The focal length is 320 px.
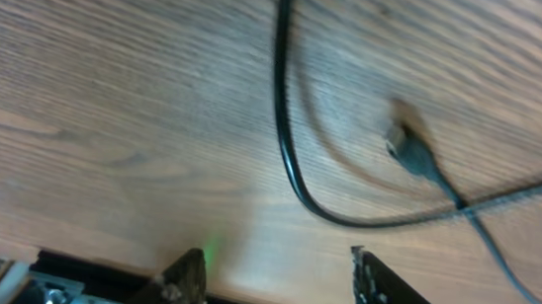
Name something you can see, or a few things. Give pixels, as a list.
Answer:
- cable strand (287, 121)

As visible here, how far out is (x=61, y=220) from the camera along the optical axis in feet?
0.83

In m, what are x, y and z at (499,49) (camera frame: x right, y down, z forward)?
(0.071, -0.032, 0.096)

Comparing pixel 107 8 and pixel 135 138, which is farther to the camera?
pixel 135 138

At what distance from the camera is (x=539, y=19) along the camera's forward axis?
0.288 feet

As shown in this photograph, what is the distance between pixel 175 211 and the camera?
0.689 feet

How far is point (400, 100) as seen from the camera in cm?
11.7

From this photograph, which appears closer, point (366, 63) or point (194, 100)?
point (366, 63)

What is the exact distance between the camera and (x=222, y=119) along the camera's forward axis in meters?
0.14

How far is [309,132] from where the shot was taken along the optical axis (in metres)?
0.14

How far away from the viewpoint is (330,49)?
0.11 meters

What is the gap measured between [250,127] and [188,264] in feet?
0.24

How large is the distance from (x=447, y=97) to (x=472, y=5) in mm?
33

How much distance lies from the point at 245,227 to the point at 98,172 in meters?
0.09

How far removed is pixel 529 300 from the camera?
0.717 feet

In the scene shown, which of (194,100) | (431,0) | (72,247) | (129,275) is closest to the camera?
(431,0)

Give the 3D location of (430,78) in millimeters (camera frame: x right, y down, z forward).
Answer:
(55, -25, 108)
